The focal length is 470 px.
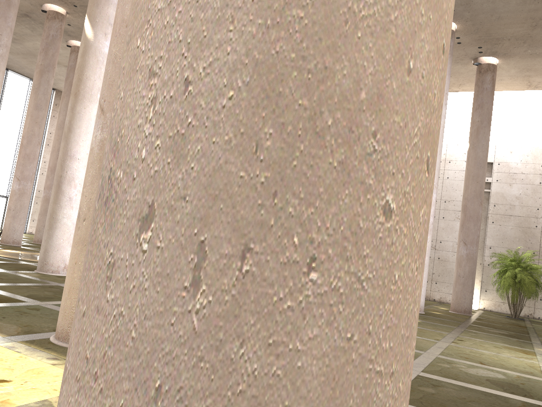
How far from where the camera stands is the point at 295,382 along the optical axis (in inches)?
30.6

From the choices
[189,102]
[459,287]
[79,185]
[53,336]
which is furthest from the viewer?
[459,287]

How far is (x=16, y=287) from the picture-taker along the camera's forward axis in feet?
29.2

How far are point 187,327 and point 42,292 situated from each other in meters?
9.12

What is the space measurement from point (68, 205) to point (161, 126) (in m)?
12.1

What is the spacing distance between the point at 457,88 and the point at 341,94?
24.5 meters

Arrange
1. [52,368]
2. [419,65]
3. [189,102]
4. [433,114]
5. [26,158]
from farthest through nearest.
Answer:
[26,158], [52,368], [433,114], [419,65], [189,102]

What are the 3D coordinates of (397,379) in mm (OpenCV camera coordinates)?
(246, 342, 911)

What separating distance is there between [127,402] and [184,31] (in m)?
0.67

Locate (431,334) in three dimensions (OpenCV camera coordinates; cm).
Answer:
(377, 307, 1106)

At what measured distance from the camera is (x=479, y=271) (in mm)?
23352

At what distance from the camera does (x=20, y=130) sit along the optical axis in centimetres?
3183

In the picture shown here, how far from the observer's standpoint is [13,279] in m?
9.95

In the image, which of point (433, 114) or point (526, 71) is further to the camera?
point (526, 71)

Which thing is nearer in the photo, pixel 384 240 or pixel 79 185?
pixel 384 240

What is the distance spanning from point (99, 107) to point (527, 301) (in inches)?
881

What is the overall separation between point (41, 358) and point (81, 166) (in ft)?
26.8

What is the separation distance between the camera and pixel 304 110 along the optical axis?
2.66ft

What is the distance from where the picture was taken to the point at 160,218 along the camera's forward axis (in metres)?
0.83

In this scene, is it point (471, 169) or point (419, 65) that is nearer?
point (419, 65)

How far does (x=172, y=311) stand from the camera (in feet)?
2.60

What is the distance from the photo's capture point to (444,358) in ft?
26.6

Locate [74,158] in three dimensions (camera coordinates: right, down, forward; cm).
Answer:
(-499, -115, 1196)
